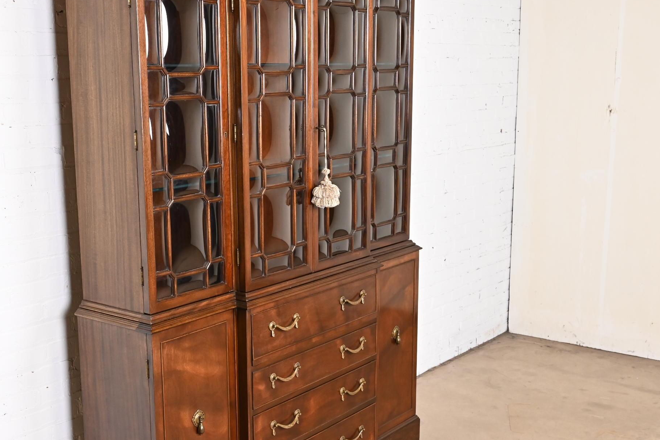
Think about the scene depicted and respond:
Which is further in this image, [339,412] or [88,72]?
[339,412]

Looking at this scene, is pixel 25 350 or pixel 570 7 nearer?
pixel 25 350

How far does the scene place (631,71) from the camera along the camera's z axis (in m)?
5.11

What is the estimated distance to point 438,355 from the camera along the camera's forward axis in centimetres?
500

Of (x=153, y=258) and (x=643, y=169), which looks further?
(x=643, y=169)

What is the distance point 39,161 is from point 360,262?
1.33m

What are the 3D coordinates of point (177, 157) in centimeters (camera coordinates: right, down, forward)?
(-48, -20, 266)

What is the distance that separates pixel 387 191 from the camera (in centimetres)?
364

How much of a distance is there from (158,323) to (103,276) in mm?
260

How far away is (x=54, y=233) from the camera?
280 centimetres

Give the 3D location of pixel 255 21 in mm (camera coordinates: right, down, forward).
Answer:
(-246, -651, 2814)

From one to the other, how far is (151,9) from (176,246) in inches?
28.5

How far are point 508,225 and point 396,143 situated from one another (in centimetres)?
213

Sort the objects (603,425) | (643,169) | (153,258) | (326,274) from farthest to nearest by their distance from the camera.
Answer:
(643,169)
(603,425)
(326,274)
(153,258)

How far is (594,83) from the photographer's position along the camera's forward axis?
206 inches

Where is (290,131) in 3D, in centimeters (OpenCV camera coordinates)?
(-14, -31, 303)

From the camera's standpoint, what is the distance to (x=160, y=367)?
2.59 m

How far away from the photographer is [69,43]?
2626 mm

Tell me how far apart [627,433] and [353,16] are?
2.36 metres

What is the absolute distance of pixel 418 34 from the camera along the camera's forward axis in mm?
4504

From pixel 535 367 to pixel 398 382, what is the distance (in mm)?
1507

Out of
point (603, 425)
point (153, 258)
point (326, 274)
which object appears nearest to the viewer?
point (153, 258)

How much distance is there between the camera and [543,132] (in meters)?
5.45
